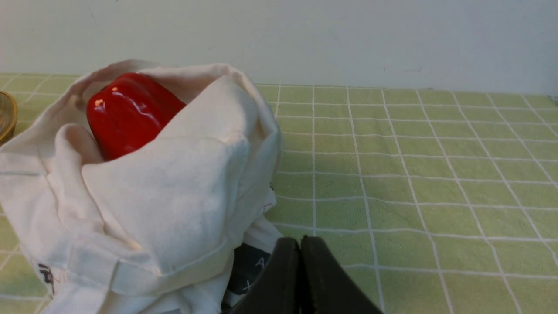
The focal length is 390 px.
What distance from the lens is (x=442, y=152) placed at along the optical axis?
44.5 cm

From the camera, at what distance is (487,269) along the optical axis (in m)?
0.31

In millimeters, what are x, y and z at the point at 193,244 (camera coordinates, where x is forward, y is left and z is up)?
(199, 47, -40)

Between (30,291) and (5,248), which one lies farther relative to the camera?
(5,248)

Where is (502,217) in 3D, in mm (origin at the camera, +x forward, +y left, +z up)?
(360, -195, -48)

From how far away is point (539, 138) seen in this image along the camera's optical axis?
0.47 metres

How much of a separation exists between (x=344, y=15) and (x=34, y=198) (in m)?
0.42

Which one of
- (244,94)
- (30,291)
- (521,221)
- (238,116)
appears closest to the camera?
(238,116)

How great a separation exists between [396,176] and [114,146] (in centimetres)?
26.8

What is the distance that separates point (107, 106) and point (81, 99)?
2.7cm

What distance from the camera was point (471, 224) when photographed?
0.35 metres

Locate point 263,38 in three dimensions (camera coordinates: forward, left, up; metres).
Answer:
(0.543, 0.032, 0.172)

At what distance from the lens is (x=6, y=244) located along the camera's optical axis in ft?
1.07

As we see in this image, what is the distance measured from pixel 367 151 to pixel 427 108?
144 mm

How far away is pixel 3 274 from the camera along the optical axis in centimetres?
30.2

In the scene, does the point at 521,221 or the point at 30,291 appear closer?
the point at 30,291

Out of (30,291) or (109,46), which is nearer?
(30,291)

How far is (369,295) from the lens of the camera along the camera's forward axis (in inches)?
11.40

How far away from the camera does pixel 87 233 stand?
0.20m

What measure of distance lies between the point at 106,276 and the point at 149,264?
0.03 meters

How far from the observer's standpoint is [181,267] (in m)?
0.20

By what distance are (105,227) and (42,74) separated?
50.4 centimetres

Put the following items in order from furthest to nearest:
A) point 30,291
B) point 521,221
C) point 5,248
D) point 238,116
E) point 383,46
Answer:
point 383,46
point 521,221
point 5,248
point 30,291
point 238,116
